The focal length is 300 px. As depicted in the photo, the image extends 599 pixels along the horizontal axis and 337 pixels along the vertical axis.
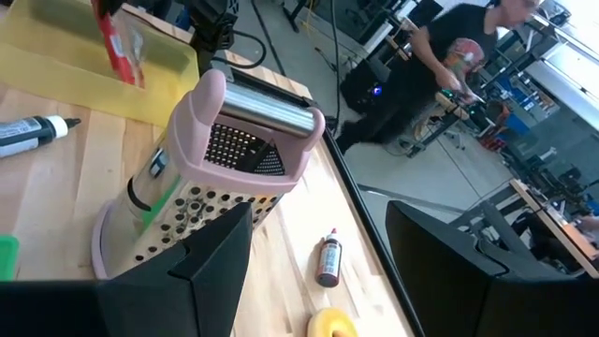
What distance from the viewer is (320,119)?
26.9cm

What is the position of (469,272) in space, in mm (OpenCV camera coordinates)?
(36, 22, 64)

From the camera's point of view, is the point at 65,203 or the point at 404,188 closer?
the point at 65,203

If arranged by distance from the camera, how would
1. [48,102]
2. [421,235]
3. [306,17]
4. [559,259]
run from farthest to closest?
[306,17] > [559,259] > [48,102] > [421,235]

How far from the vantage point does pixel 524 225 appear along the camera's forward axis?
252.0 cm

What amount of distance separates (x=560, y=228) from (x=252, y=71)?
8.495 ft

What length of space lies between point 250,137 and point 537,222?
2.958 meters

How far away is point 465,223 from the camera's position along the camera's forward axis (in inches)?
122.48

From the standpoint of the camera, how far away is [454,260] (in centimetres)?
6.9

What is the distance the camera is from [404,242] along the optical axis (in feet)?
0.302

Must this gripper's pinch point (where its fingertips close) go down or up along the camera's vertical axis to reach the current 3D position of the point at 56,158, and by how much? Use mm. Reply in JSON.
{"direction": "up", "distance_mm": 28}

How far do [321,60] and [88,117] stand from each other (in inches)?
166.51

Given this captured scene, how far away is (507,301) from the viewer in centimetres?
5.4

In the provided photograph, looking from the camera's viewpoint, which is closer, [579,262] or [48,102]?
[48,102]

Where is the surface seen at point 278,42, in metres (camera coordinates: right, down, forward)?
(-0.247, -1.526, 3.748)

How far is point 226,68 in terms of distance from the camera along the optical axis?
2.334ft

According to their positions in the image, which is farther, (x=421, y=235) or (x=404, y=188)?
(x=404, y=188)

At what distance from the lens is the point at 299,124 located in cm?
25.9

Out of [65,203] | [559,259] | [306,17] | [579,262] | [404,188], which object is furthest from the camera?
[306,17]

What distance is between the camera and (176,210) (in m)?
0.246

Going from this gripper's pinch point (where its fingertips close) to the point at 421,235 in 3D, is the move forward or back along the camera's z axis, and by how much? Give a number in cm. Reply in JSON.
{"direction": "back", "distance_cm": 2.7}

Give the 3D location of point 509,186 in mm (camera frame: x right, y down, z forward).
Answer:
(1903, 182, 2722)

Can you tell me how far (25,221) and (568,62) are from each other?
5.869 meters

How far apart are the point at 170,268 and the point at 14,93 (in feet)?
1.578

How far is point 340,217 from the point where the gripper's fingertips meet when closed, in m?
0.560

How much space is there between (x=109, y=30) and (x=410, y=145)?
3854 millimetres

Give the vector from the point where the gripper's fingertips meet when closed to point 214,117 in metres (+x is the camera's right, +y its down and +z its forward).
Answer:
(-0.069, -0.053, 0.104)
